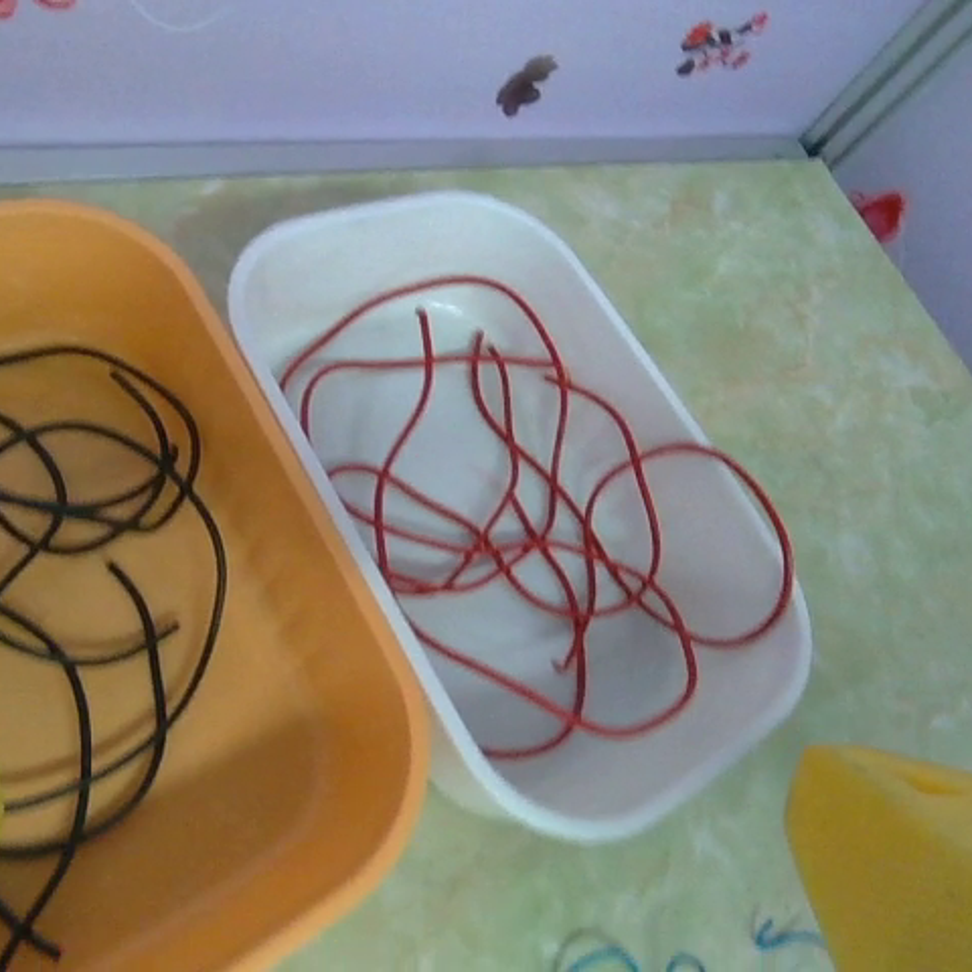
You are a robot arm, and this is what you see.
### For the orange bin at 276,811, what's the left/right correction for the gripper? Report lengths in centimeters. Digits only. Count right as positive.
-3.9

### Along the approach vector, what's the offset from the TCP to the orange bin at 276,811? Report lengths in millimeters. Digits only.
109

